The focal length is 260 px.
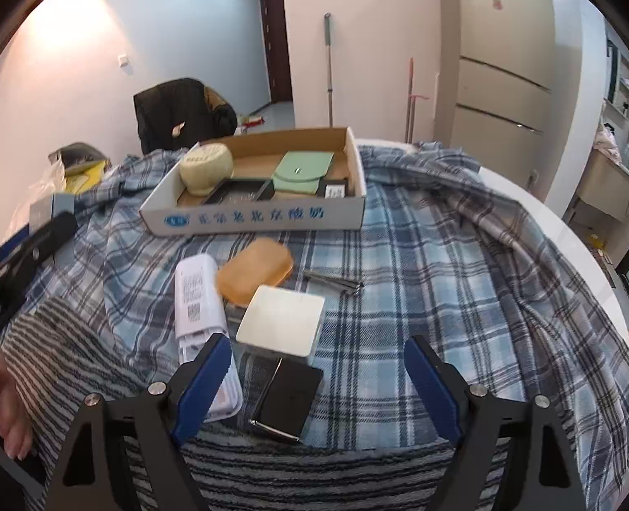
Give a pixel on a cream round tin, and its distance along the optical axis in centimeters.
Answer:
[207, 168], 28.1 centimeters

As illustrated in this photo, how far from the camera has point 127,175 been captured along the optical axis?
37.5cm

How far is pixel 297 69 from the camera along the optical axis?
1337 mm

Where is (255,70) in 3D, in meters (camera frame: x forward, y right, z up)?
(3.149, -0.919, 2.913)

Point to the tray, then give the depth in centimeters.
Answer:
(254,217), 23.6 centimeters

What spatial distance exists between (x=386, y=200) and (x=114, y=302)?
308mm

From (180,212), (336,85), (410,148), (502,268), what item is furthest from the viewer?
(336,85)

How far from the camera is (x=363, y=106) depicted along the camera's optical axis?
1.43 m

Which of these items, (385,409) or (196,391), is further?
(385,409)

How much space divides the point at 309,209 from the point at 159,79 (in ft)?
8.10

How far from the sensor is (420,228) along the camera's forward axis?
0.788 feet

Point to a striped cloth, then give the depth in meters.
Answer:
(275, 468), 0.092 meters

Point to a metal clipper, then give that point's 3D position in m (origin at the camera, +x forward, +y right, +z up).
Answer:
(335, 281), at (0.201, 0.017, -0.021)

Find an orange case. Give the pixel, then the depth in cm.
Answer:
(254, 269), 19.2 cm

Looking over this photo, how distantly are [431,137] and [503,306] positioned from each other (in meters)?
1.65

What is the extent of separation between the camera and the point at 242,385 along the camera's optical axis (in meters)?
0.14

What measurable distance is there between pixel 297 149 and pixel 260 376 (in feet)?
1.06

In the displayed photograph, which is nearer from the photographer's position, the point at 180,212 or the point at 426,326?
the point at 426,326

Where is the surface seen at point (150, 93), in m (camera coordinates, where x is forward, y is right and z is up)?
(1.053, -0.979, 0.986)

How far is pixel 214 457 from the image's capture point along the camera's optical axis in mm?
96

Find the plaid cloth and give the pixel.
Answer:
(440, 281)

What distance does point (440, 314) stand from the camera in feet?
0.56

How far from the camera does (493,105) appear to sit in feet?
2.69
